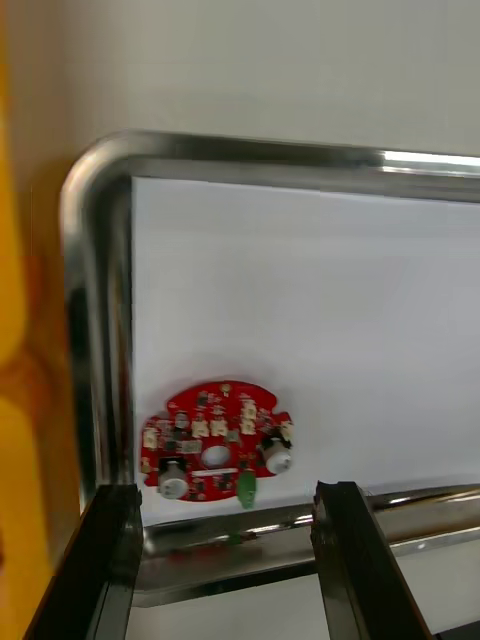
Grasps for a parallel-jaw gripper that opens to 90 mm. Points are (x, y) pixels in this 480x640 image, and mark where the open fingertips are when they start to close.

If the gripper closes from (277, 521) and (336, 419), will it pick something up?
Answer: No

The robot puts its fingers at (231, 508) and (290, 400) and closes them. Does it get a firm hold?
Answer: Yes

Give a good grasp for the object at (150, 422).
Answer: [[159, 384], [295, 420]]

